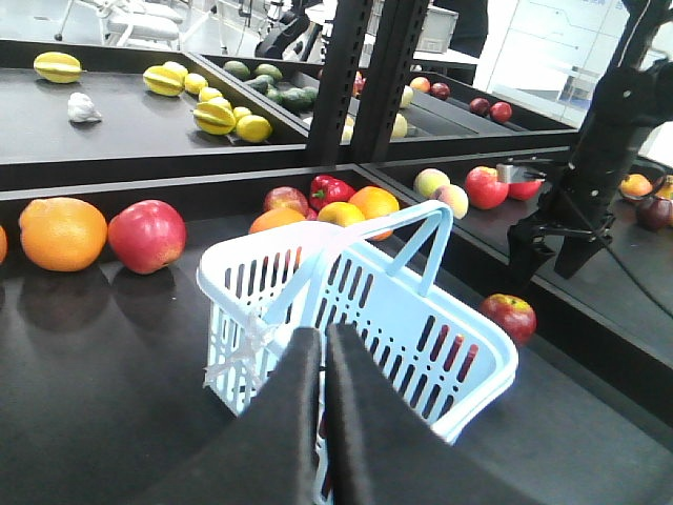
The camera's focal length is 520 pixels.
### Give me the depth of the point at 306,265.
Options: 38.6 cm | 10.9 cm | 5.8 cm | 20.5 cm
38.6 cm

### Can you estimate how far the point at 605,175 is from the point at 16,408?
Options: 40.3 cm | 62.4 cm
62.4 cm

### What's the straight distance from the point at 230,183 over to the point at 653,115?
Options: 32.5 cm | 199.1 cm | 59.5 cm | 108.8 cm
59.5 cm

